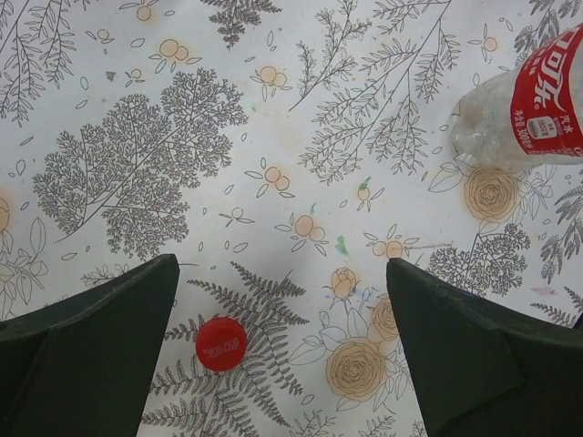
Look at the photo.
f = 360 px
How far into the scene is point (230, 206), counting from the camera, in meters? -> Somewhere near 0.216m.
Range to point (180, 189), in meters? -> Somewhere near 0.212m.
What's the distance from my viewpoint to point (342, 23), in meters? -> About 0.221m.
